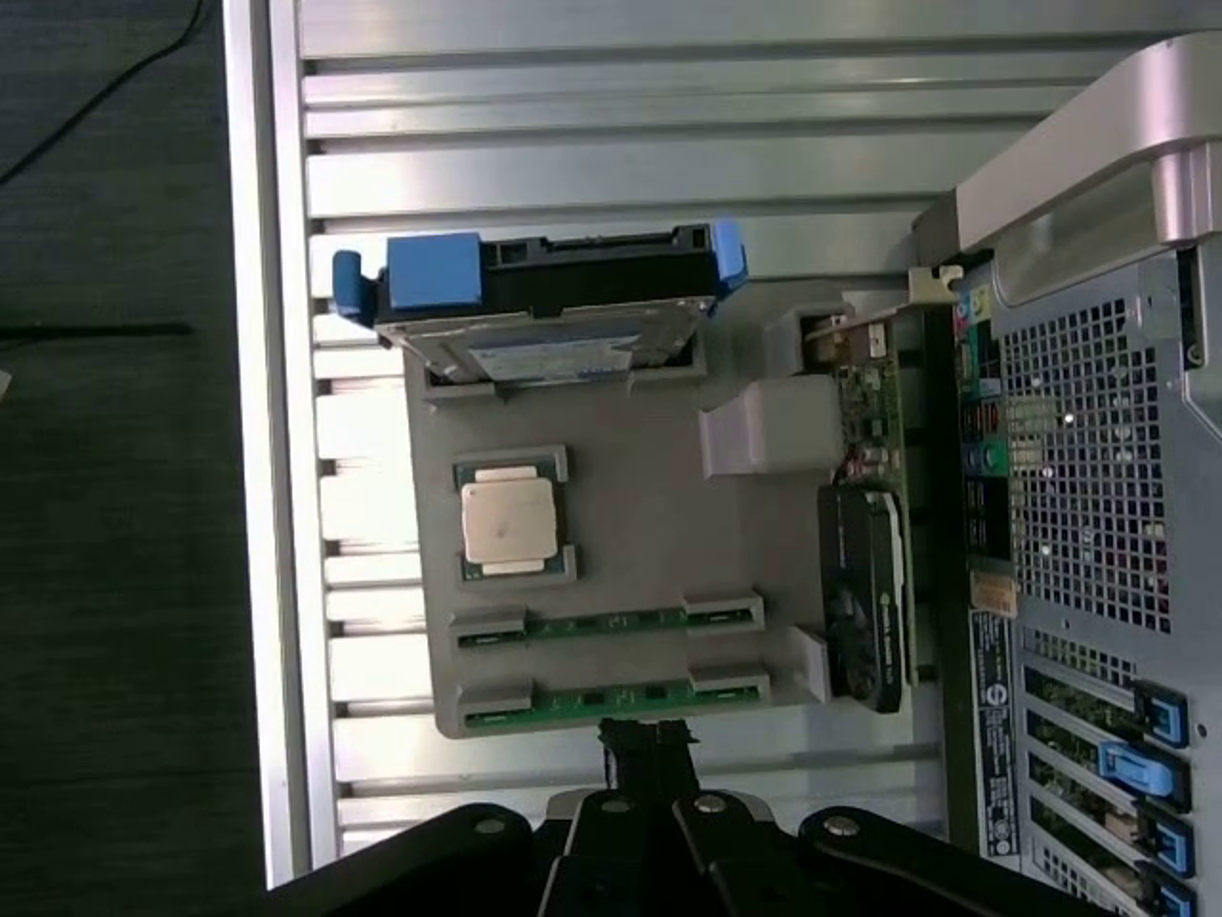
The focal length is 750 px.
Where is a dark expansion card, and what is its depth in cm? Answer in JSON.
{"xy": [869, 595], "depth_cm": 30.1}
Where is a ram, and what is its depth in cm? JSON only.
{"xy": [611, 702], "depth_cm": 35.2}
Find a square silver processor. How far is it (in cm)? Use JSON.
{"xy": [510, 522], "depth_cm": 35.2}
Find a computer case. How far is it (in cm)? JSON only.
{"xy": [1108, 440], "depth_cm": 26.4}
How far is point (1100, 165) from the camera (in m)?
0.234
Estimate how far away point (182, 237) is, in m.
1.224
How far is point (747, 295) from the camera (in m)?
0.373
